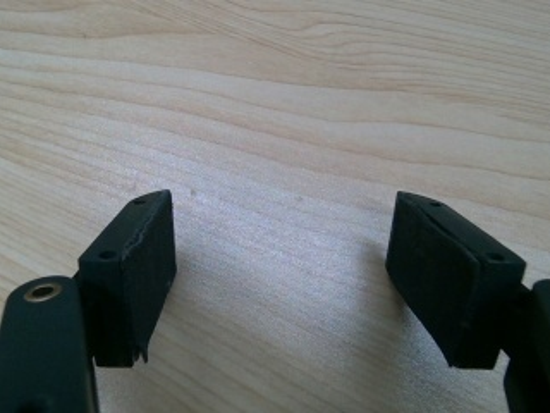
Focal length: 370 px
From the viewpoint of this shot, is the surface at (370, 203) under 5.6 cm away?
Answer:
No
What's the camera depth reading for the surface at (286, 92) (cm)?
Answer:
14.0
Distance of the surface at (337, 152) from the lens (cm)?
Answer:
12.7
